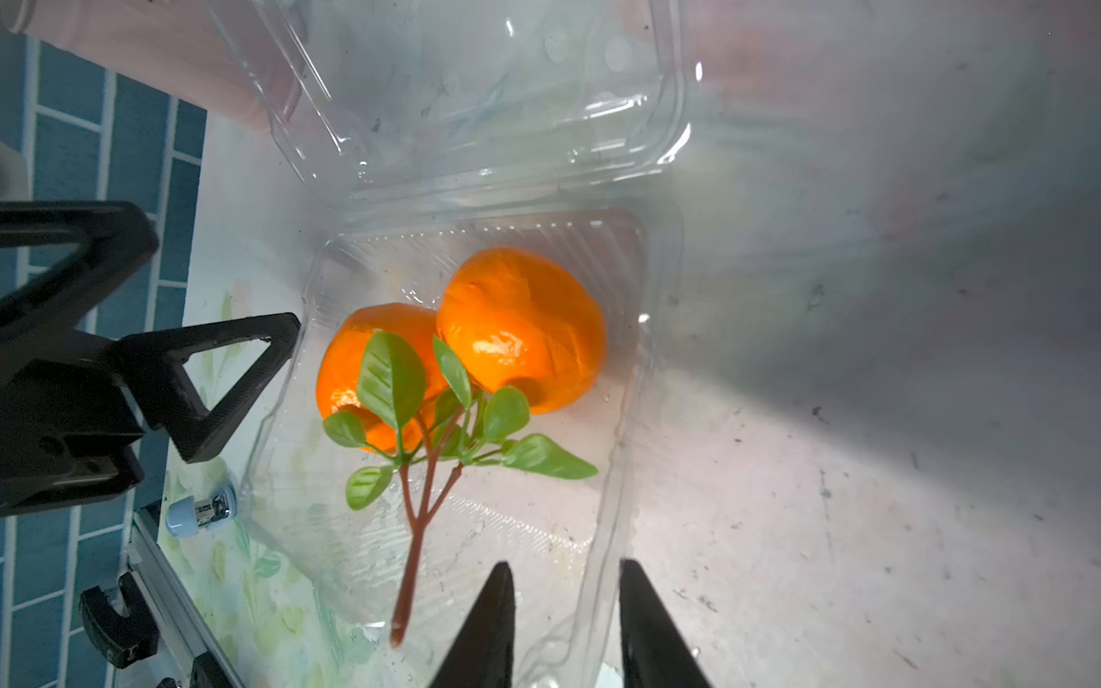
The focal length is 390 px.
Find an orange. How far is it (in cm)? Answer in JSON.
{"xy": [522, 319], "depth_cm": 11.9}
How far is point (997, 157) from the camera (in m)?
0.113
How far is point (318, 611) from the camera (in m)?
0.281
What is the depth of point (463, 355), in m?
0.125
